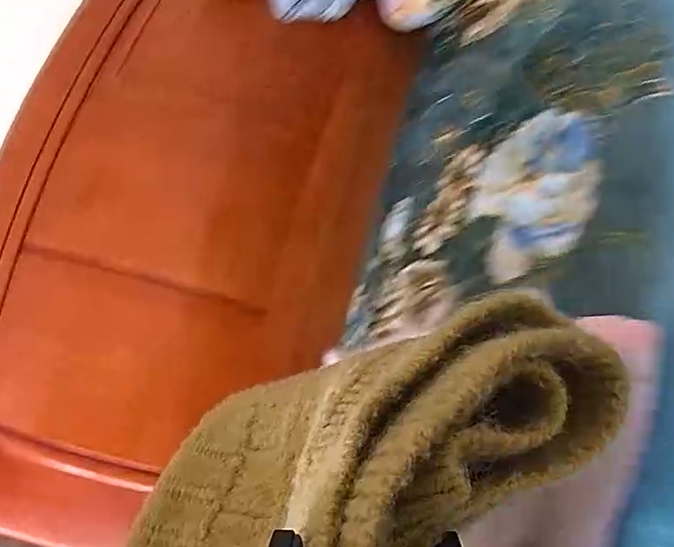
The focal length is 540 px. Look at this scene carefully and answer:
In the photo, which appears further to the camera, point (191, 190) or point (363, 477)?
point (191, 190)

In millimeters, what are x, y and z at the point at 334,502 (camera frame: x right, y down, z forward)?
(-1, 45, 99)

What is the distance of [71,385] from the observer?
67.0 cm

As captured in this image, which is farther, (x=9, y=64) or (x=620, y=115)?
(x=9, y=64)

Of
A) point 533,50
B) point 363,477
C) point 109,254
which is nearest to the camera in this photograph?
point 363,477

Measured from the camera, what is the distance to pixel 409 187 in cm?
73.9

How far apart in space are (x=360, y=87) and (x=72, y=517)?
0.797m

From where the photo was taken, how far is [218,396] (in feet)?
2.423

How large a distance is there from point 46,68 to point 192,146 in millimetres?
302

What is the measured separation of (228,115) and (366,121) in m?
0.216

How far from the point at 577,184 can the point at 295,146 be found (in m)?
0.480

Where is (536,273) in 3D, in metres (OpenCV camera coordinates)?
(0.167, -0.005, 0.430)

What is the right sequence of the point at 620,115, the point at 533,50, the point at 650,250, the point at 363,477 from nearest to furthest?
the point at 363,477
the point at 650,250
the point at 620,115
the point at 533,50

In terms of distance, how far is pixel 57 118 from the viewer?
0.720 meters

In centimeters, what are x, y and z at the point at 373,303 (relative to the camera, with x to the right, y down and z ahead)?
(4.9, 4.0, 71.4)

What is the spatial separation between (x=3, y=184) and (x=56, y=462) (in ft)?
1.398

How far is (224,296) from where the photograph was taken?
758 mm

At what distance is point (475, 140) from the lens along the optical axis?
61.3 cm

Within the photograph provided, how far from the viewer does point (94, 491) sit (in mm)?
663

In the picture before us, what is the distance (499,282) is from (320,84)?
0.500 meters

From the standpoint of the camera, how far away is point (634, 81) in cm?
39.0

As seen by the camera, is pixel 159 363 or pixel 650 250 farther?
pixel 159 363

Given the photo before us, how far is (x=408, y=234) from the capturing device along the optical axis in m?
0.691
